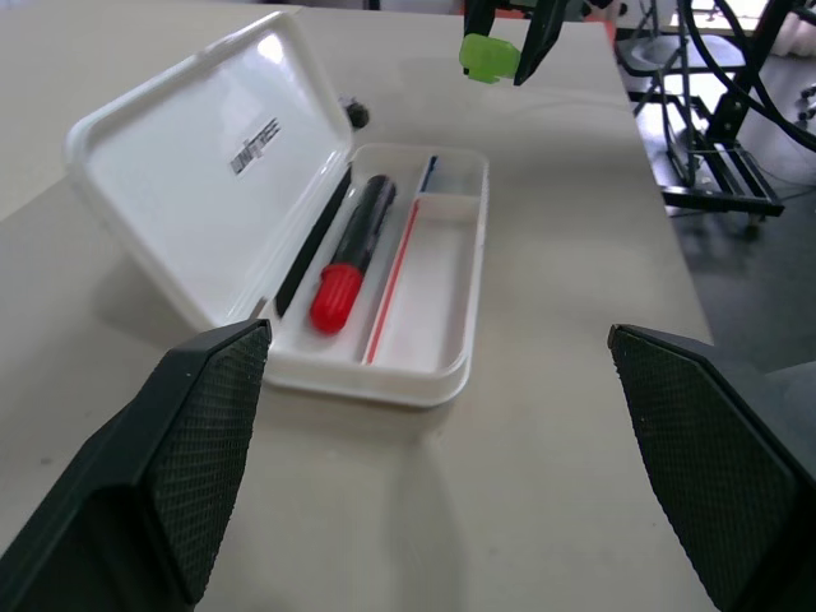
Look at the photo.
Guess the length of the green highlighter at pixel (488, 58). The true length of the green highlighter at pixel (488, 58), not its pixel size, is 3.2 centimetres.
